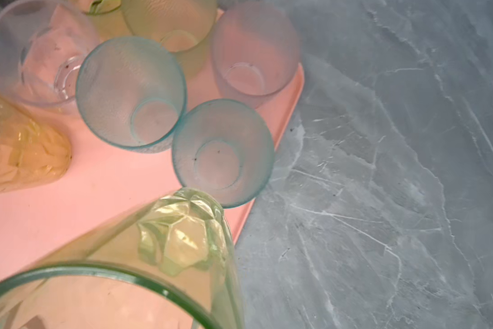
> Is the pale blue tumbler at [221, 139]'s width bigger than 18 centimeters?
No
> Please tell me the depth of the pale blue tumbler at [221, 139] as seen from the camera. Tell me briefly.
Somewhere near 23.6 centimeters.
